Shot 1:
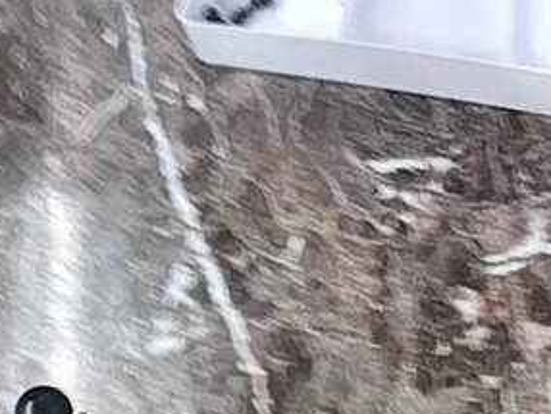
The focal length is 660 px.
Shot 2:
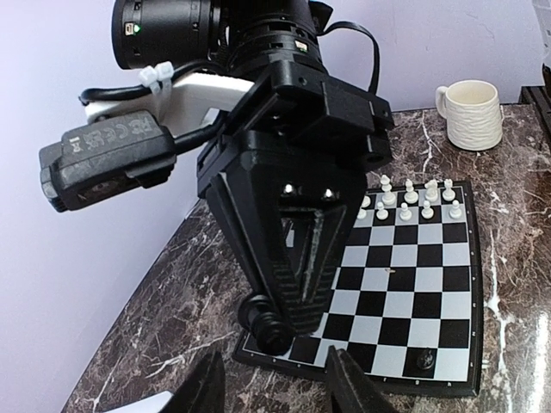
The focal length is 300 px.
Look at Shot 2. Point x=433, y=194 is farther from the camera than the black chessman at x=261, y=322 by 239 mm.
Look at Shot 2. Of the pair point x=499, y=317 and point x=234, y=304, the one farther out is point x=234, y=304.
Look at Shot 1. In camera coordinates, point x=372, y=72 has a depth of 312 mm.
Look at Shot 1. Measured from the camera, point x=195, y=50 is 336 mm away.
